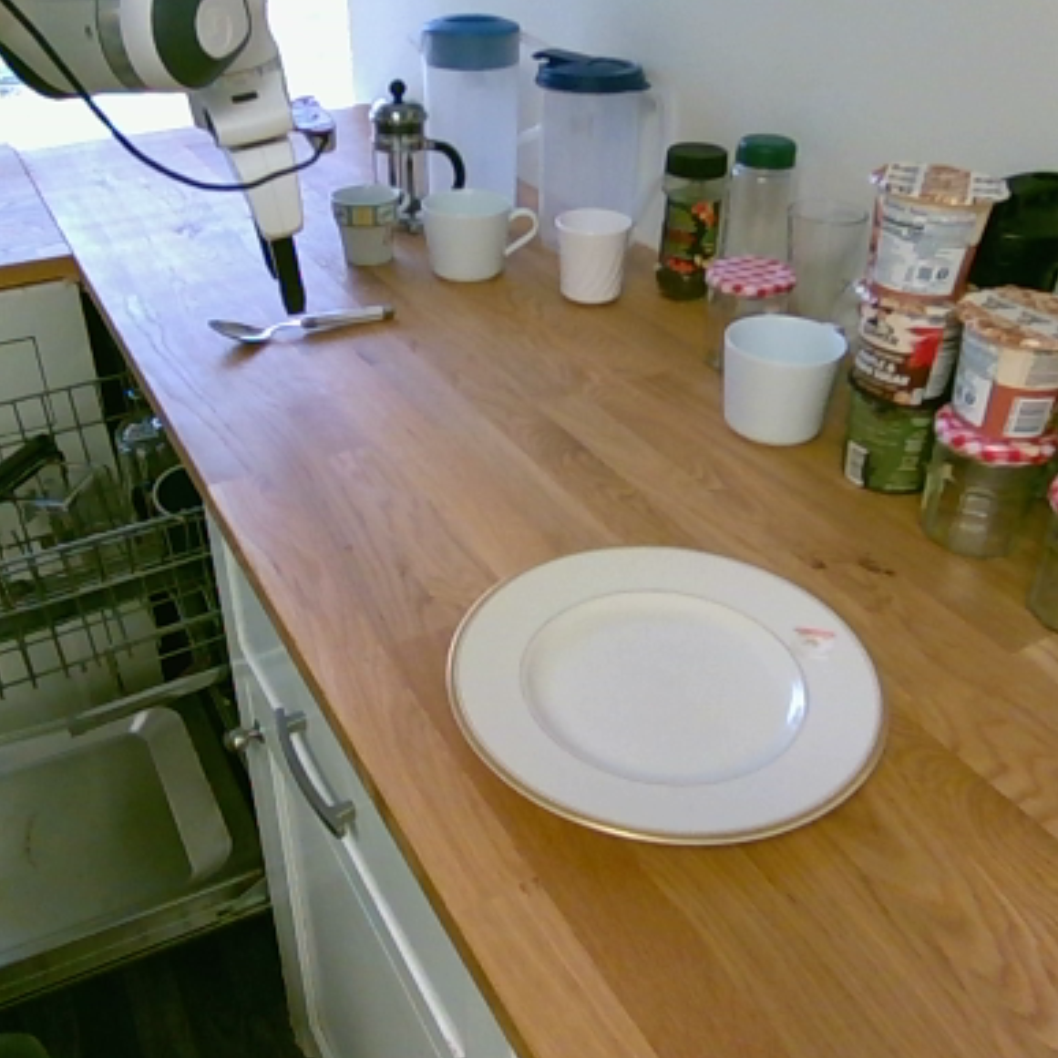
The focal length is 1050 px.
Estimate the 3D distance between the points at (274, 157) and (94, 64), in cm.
14.8
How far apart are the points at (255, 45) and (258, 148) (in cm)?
8.5
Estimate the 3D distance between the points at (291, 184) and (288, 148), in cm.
2.8
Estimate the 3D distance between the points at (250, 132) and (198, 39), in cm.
9.1
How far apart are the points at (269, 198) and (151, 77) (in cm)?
13.0
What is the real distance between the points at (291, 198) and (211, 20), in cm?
14.8
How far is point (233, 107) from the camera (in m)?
0.85
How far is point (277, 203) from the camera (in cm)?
87.4
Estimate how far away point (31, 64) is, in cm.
79.5
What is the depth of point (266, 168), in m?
0.86
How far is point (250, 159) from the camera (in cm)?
85.7
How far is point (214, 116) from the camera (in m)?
0.85
